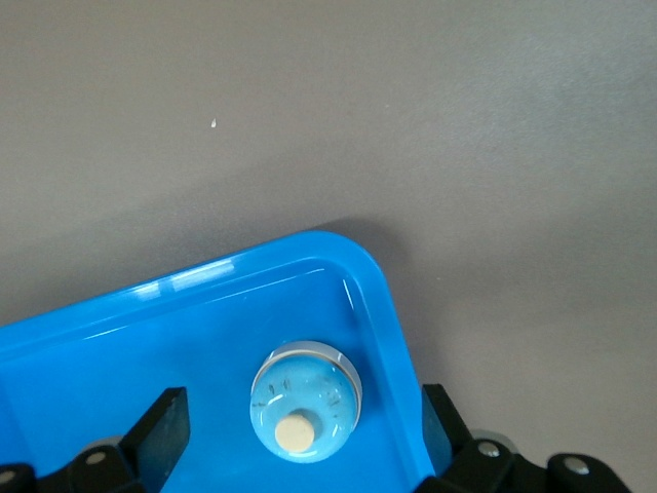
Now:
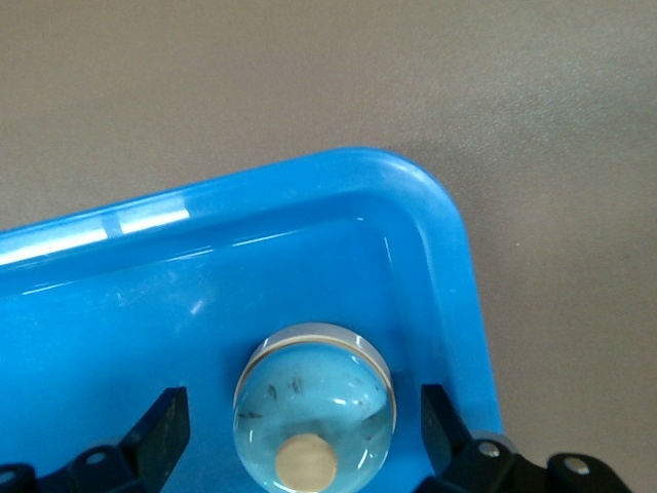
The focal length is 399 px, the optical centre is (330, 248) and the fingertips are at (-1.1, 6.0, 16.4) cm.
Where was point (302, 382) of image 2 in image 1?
[290, 382]
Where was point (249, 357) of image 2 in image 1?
[261, 366]
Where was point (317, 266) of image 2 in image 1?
[301, 301]
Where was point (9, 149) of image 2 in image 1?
[93, 237]
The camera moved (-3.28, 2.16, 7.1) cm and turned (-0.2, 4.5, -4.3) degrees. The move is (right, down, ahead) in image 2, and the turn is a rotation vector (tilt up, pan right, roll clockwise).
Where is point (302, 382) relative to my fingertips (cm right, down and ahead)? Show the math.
In image 1: (290, 382)
Lens distortion: small
Without the rotation = (290, 382) rotated by (0.2, -4.5, 4.3) degrees = (248, 377)
Parallax in x = 248 − 302 = -54 px
Pixels from centre = 248 − 330 = -82 px
Depth = (focal length × move right − pixels from centre × move ahead) / parallax = (399 × (-3.28) − (-82) × 7.1) / (-54) = (-1308.72 − (-582.2)) / (-54) = -726.52 / (-54) = 13.5 cm
Right of the camera = (x − centre x) × depth / focal length = (302 − 330) × 13.5 / 399 = -0.9 cm
Down from the camera = (y − centre y) × depth / focal length = (382 − 248) × 13.5 / 399 = 4.5 cm
Offset = (right, down, depth) − fingertips = (-0.9, 4.5, 13.5) − (-1.1, 6.0, 16.4) = (0.2, -1.5, -2.9) cm
Would closing now pinch that exact spot? maybe
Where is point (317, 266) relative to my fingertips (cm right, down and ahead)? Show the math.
In image 1: (301, 301)
Lens distortion: small
Without the rotation = (301, 301) rotated by (0.2, -4.5, 4.3) degrees = (265, 297)
Parallax in x = 265 − 317 = -52 px
Pixels from centre = 265 − 330 = -65 px
Depth = (focal length × move right − pixels from centre × move ahead) / parallax = (399 × (-3.28) − (-65) × 7.1) / (-52) = (-1308.72 − (-461.5)) / (-52) = -847.22 / (-52) = 16.3 cm
Right of the camera = (x − centre x) × depth / focal length = (317 − 330) × 16.3 / 399 = -0.5 cm
Down from the camera = (y − centre y) × depth / focal length = (266 − 248) × 16.3 / 399 = 0.7 cm
Offset = (right, down, depth) − fingertips = (-0.5, 0.7, 16.3) − (-1.1, 6.0, 16.4) = (0.6, -5.3, -0.1) cm
Would closing now pinch that exact spot? no
